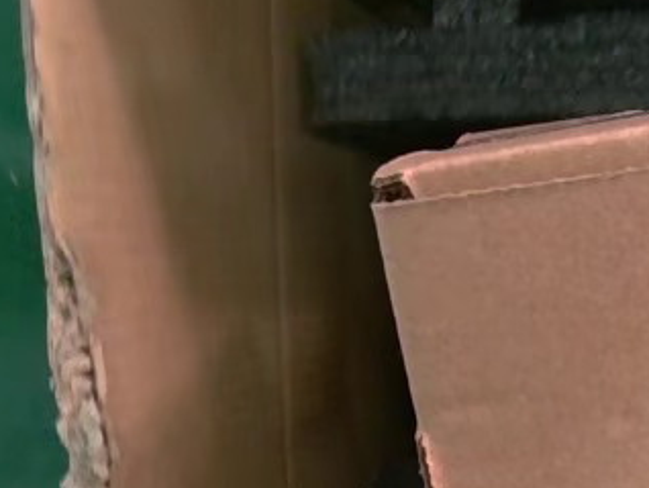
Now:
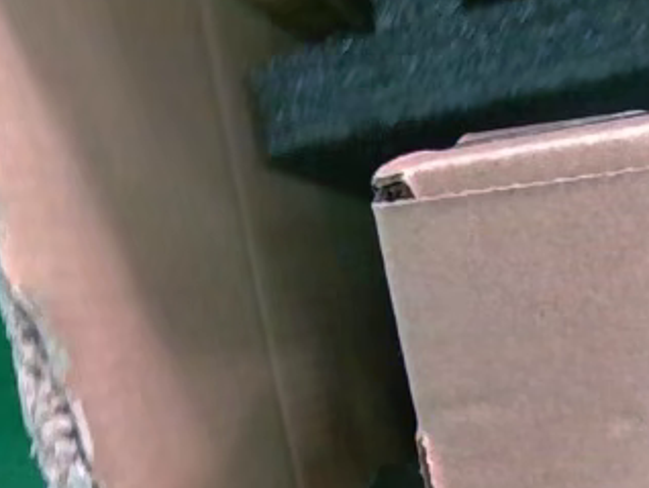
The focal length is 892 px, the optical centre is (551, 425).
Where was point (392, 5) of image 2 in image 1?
[452, 5]
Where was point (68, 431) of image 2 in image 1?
[86, 370]
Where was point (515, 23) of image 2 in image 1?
[563, 46]
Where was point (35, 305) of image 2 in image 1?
[74, 253]
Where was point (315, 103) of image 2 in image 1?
[362, 82]
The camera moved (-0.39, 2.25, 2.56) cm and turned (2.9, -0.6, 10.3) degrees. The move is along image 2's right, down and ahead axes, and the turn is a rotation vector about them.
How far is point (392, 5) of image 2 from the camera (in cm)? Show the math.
Same point in image 1: (452, 5)
Lens distortion: small
With the camera's turn undone = (452, 5) rotated by (-2.9, 0.6, -10.3) degrees = (396, 82)
Shift in y = 82 - 5 = 77 px
Pixels from centre = 82 - 425 = -343 px
Depth = (focal length * move down - pixels from centre * move ahead) / shift = (892 * 2.25 - (-343) * 2.56) / 77 = (2007 - (-878.08)) / 77 = 2885.08 / 77 = 37.5 cm
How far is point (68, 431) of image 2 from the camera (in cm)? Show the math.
Same point in image 1: (86, 370)
Lens distortion: small
With the camera's turn undone = (86, 370) rotated by (-2.9, 0.6, -10.3) degrees = (99, 498)
Shift in y = 498 - 431 = 67 px
Pixels from centre = 498 - 425 = 73 px
Depth = (focal length * move down - pixels from centre * move ahead) / shift = (892 * 2.25 - 73 * 2.56) / 67 = (2007 - 186.88) / 67 = 1820.12 / 67 = 27.2 cm
